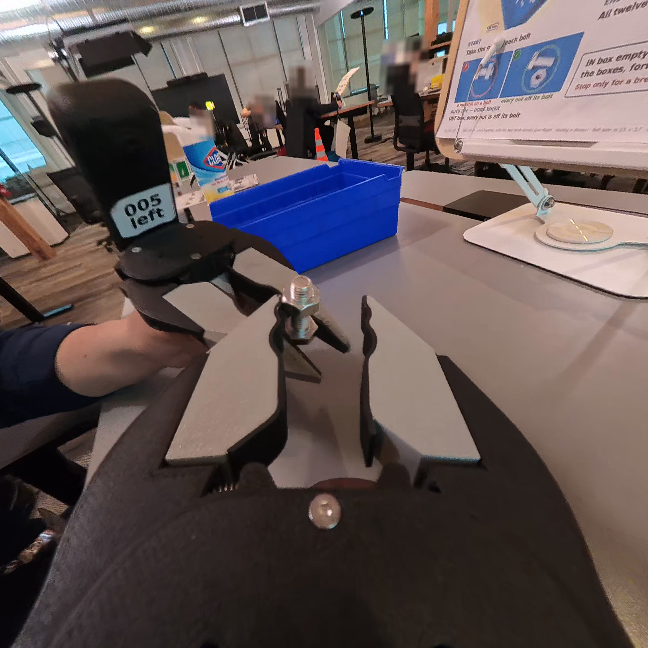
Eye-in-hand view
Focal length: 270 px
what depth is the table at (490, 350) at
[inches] About 9.7 in.
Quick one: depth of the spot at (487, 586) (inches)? About 1.6 in.
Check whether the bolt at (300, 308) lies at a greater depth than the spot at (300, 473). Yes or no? No.
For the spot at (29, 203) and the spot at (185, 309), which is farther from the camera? The spot at (29, 203).
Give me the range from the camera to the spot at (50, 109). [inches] About 4.8 in.
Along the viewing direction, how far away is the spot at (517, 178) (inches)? About 13.8 in.
